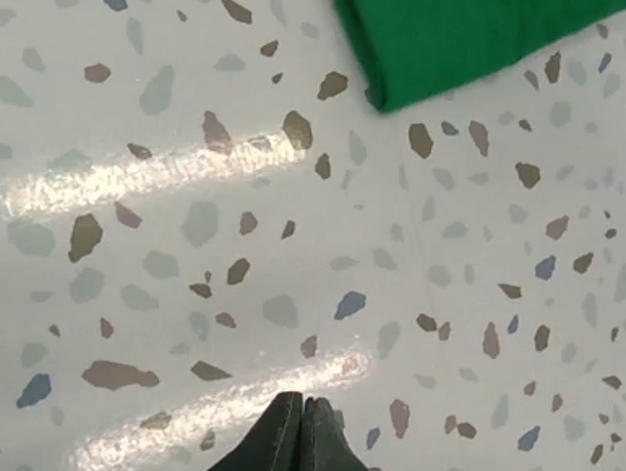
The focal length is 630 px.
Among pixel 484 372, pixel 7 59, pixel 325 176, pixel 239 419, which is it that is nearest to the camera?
pixel 7 59

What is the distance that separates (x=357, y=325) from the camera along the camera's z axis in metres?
0.317

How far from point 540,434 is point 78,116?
0.993 feet

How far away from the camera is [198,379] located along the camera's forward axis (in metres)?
0.281

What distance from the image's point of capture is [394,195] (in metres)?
0.331

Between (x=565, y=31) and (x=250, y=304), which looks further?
(x=565, y=31)

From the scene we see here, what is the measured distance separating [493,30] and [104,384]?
10.69 inches

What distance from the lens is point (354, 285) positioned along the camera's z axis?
0.318m

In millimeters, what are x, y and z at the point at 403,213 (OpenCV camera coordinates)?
(47, -11, 333)

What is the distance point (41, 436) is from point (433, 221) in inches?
8.48

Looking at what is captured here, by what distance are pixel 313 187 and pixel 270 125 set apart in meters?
0.036

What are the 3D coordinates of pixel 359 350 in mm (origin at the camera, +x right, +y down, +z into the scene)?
(23, 58, 316)

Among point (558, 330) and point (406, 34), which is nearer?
point (406, 34)

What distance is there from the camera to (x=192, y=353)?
0.280 meters

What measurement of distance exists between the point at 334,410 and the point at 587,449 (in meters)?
0.185

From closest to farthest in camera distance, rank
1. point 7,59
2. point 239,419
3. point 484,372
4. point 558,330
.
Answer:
1. point 7,59
2. point 239,419
3. point 484,372
4. point 558,330

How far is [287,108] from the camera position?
30.9 cm

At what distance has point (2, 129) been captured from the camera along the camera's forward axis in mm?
256

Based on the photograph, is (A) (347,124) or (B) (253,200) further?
(A) (347,124)

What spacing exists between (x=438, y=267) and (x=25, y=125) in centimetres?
20.8

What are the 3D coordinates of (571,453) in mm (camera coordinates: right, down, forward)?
(161, 135, 374)

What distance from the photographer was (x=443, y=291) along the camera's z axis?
1.118 ft

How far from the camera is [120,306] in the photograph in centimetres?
27.0
